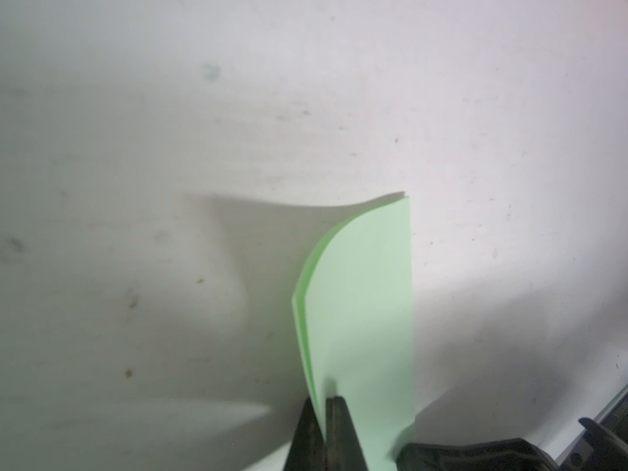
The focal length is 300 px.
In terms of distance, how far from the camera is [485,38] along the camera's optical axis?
0.303 feet

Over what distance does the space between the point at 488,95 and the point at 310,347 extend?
98mm

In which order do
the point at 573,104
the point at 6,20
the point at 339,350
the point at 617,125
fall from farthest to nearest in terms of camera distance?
the point at 617,125 > the point at 573,104 > the point at 339,350 > the point at 6,20

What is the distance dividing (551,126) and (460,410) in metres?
0.134

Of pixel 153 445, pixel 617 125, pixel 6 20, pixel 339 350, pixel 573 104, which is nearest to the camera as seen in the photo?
pixel 6 20

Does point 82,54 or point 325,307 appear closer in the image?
point 82,54

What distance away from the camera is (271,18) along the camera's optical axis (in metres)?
0.062

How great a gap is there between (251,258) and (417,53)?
6.9 centimetres

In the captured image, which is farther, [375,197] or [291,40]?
[375,197]

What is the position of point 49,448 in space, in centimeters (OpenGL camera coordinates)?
(-5.5, -4.2, -6.3)

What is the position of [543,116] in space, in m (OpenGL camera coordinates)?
(0.095, 0.046, -0.118)

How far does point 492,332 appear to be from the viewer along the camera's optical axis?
0.466ft

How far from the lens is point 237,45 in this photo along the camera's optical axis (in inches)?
2.38

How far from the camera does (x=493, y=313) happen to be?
0.138 metres

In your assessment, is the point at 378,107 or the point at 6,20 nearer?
the point at 6,20

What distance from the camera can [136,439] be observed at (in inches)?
2.83

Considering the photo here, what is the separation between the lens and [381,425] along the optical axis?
0.116 meters

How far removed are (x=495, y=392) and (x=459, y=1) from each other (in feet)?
0.586

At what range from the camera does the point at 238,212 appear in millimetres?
68

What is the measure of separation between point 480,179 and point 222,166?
3.62 inches

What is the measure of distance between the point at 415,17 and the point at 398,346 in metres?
0.098

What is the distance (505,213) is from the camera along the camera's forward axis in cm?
12.1

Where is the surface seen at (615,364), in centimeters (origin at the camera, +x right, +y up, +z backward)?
(32.7, -13.1, -30.0)
